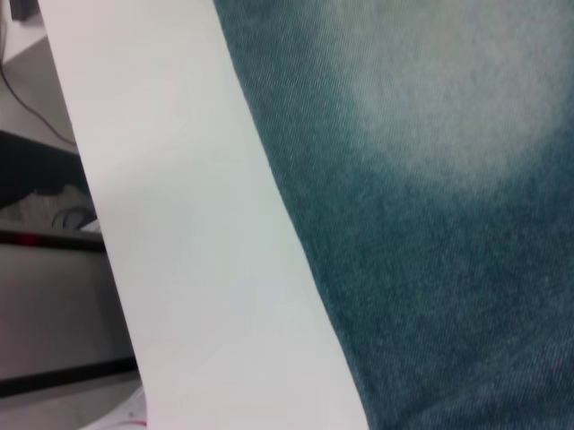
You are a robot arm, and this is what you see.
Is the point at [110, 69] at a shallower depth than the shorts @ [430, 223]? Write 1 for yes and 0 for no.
0

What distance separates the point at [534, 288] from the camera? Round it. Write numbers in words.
Nineteen centimetres.

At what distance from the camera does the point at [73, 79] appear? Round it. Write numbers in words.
Twenty-nine centimetres.

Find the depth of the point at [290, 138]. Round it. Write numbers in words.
Twenty-three centimetres.

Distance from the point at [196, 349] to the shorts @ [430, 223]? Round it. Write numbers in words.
Twelve centimetres.

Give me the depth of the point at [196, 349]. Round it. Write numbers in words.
Twenty-four centimetres.

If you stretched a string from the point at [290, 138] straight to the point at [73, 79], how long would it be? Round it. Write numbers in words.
Thirteen centimetres.

